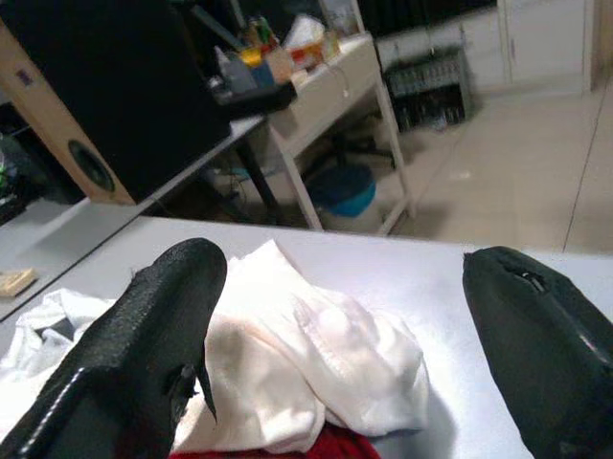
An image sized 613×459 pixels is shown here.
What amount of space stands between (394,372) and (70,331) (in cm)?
39.8

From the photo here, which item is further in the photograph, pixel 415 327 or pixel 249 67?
pixel 249 67

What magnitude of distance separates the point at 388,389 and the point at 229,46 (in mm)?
1052

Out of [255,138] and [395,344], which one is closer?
[395,344]

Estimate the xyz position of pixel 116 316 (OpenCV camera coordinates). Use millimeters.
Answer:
(-32, 15, 65)

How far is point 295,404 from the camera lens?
168 mm

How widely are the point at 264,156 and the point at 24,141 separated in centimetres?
58.0

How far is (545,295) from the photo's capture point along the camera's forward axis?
0.232 ft

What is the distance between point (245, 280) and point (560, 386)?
0.17 m

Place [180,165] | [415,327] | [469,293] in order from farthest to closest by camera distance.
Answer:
[180,165]
[415,327]
[469,293]

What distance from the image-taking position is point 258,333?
176mm

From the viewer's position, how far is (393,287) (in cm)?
33.0

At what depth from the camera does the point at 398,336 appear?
22.5 centimetres

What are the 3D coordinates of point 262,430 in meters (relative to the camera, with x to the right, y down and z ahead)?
(-0.018, 0.081, 0.155)

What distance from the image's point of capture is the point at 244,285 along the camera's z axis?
8.33 inches

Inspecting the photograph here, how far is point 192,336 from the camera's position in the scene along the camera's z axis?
0.08m

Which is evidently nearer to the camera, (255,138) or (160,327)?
(160,327)

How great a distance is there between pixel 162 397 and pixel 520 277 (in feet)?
0.23

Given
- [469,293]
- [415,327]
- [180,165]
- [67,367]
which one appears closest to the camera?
[67,367]

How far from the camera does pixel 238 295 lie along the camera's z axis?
20.1 centimetres

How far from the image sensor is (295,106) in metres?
1.05

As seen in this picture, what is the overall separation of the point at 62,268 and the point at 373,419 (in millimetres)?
666

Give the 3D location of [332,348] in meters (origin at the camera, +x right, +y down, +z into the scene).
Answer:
(0.012, 0.059, 0.191)
